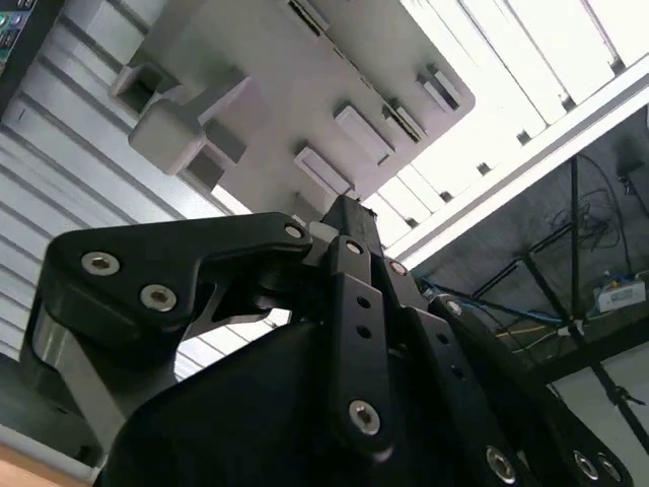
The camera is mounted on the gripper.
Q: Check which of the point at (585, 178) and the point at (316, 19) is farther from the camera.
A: The point at (585, 178)
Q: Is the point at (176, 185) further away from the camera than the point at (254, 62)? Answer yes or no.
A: Yes
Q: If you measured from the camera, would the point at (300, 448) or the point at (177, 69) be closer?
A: The point at (300, 448)
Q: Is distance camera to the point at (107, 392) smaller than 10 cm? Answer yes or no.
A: Yes
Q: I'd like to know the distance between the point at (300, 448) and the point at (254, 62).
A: 30.1 cm
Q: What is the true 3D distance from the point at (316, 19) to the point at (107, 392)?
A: 27.2 cm
